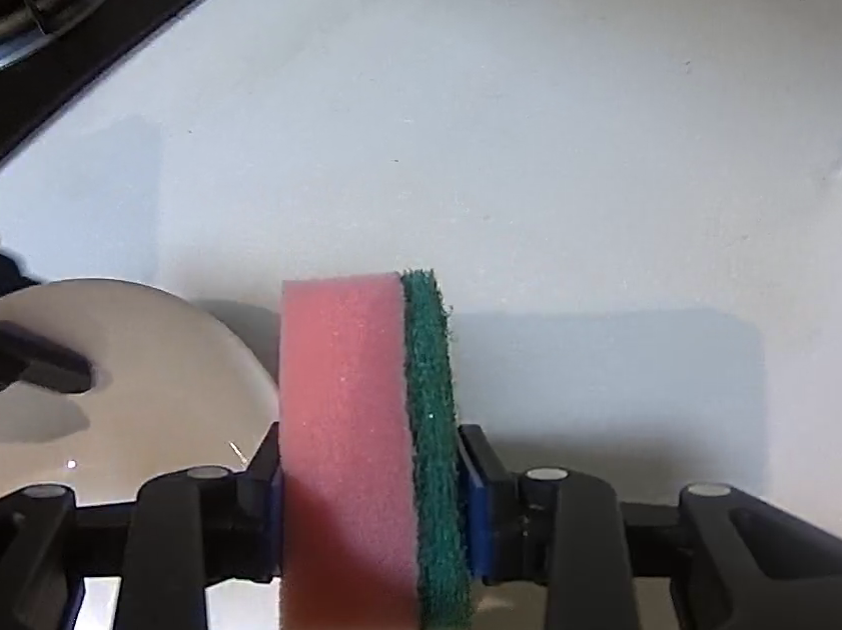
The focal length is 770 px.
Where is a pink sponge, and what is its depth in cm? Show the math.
Position in the image: (349, 566)
Edge pixels: (281, 458), (412, 457)
Apparent size = √((412 − 281)² + (458 − 457)²) = 131 px
True size ≈ 2.0 cm
Distance from the camera = focal length × true size ÷ apparent size = 770 × 2.0 ÷ 131 = 11.8 cm
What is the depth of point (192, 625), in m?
0.06
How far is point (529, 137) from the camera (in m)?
0.31
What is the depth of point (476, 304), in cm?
27.3
